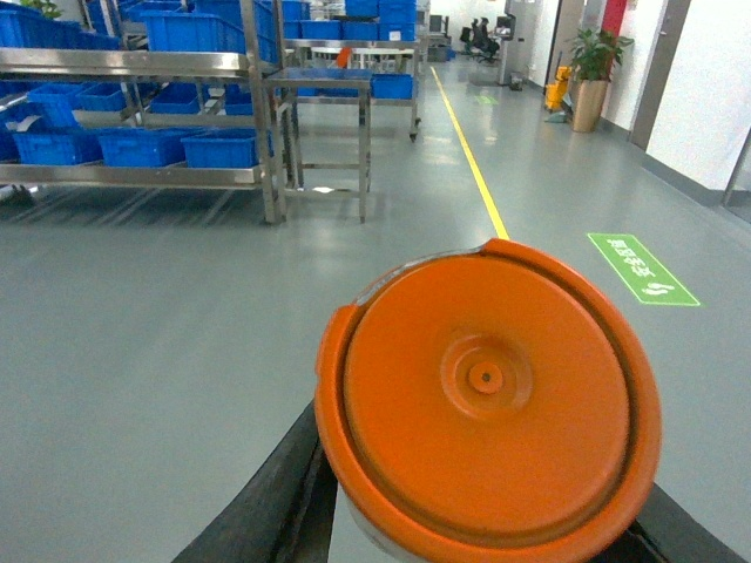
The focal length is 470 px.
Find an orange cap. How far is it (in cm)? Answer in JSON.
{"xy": [488, 405], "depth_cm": 6.8}
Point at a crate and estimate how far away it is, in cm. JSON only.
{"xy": [72, 147], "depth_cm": 235.3}
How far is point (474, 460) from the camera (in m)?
0.066
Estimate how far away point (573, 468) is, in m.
0.065
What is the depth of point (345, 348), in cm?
6.9
